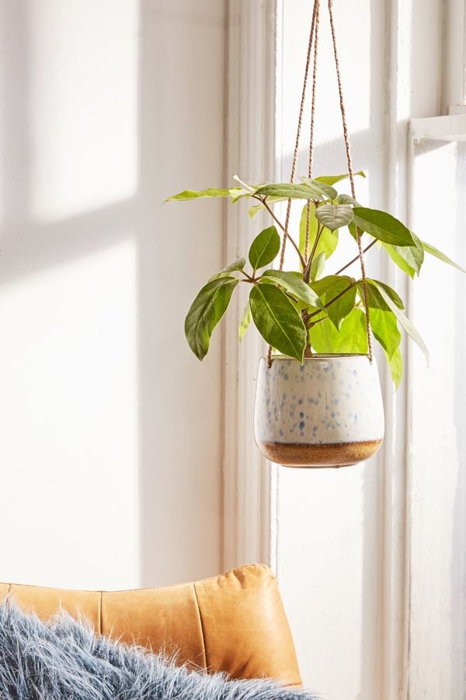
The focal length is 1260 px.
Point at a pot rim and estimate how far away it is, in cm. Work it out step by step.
Location: (318, 356)
Opposite edges: (261, 358), (368, 355)
Size in the image = √((368 − 261)² + (358 − 355)²) = 107 px
Actual size ≈ 13.5 cm
Distance = focal length × actual size / size in the image = 1260 × 13.5 / 107 = 159.0 cm
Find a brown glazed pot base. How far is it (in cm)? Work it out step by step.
Location: (319, 453)
Opposite edges: (263, 454), (378, 448)
Size in the image = √((378 − 263)² + (454 − 448)²) = 115 px
Actual size ≈ 14.2 cm
Distance = focal length × actual size / size in the image = 1260 × 14.2 / 115 = 155.6 cm
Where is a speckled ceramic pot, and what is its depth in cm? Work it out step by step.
Location: (318, 411)
Opposite edges: (255, 414), (382, 407)
Size in the image = √((382 − 255)² + (414 − 407)²) = 127 px
Actual size ≈ 15.7 cm
Distance = focal length × actual size / size in the image = 1260 × 15.7 / 127 = 155.8 cm
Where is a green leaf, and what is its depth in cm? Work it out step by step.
Location: (405, 322)
Opposite edges: (377, 282), (428, 363)
Size in the image = √((428 − 377)² + (363 − 282)²) = 96 px
Actual size ≈ 11.7 cm
Distance = focal length × actual size / size in the image = 1260 × 11.7 / 96 = 153.6 cm
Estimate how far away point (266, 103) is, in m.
1.953
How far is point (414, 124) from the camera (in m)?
2.074
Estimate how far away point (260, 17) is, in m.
1.953
